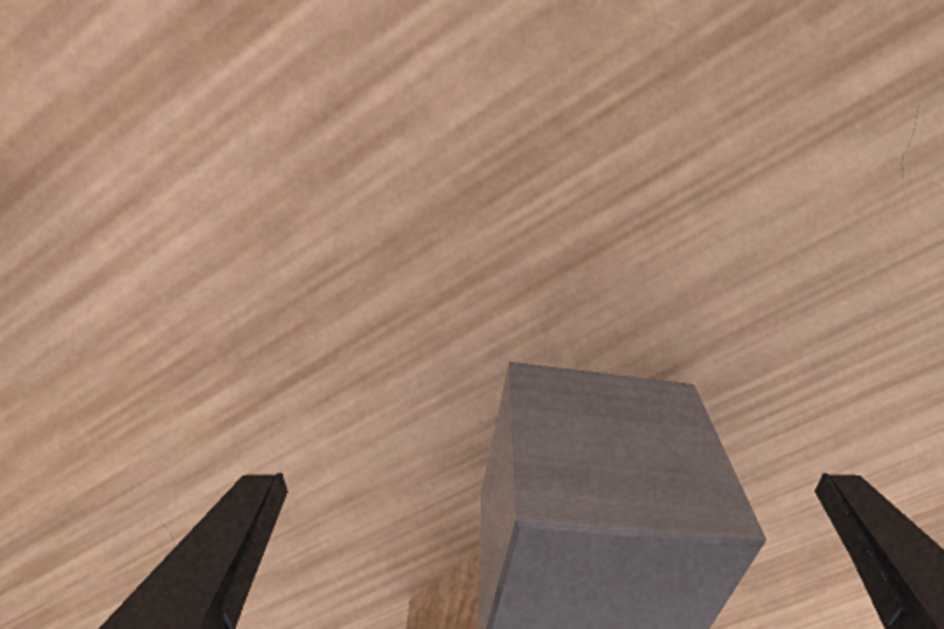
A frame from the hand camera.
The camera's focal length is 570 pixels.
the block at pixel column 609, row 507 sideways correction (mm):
6 to the right
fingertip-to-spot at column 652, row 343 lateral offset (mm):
20 to the right
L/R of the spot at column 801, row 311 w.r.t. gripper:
right
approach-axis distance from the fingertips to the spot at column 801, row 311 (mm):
21
